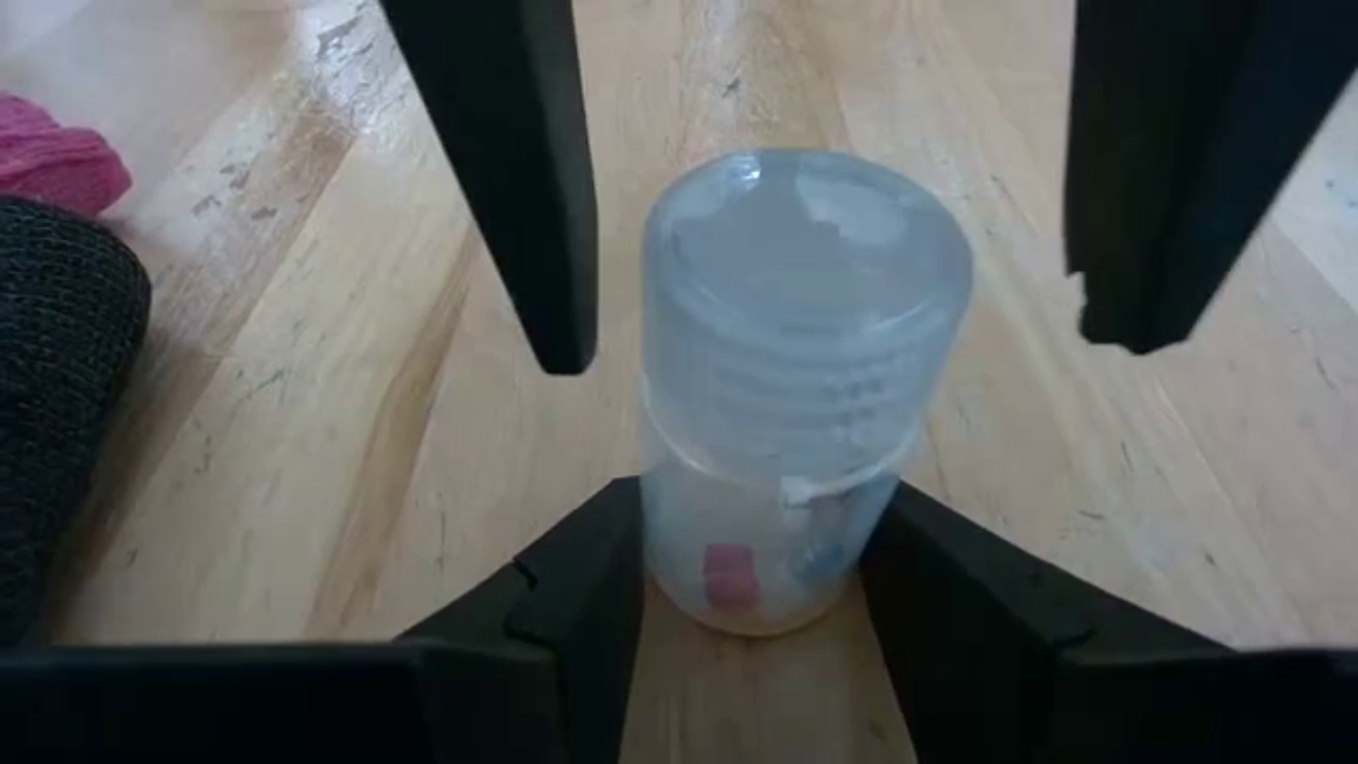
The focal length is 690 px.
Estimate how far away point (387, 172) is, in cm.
18.3
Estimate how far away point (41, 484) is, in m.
0.10
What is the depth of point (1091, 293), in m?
0.07
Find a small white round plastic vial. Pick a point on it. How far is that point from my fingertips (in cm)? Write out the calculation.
Where the fingertips would meet: pixel (749, 504), depth ≈ 10.9 cm
Small white round plastic vial: pixel (809, 255), depth ≈ 6.7 cm
Forward = object depth - fingertip depth = 6.7 - 10.9 = -4.2 cm
Right of the fingertips ≈ 0.2 cm
Down from the fingertips ≈ -3.1 cm
Total distance = sqrt(forward^2 + right^2 + down^2) = sqrt((-4.2)^2 + 0.2^2 + (-3.1)^2) = 5.2 cm
